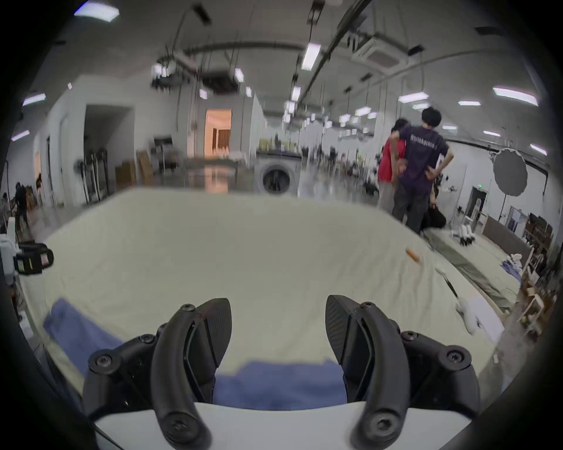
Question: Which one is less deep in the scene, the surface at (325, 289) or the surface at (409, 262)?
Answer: The surface at (325, 289)

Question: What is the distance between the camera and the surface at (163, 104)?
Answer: 399.8 centimeters

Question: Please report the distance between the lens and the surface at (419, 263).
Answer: 50.9 centimeters

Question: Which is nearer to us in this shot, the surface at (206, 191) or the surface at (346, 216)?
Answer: The surface at (346, 216)

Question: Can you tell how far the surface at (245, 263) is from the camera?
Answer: 44.7 centimeters

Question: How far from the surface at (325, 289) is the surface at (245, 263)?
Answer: 22.2 centimeters

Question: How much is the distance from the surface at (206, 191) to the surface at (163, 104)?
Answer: 644.2 centimeters

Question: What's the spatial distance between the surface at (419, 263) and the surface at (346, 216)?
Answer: 46.2 centimeters

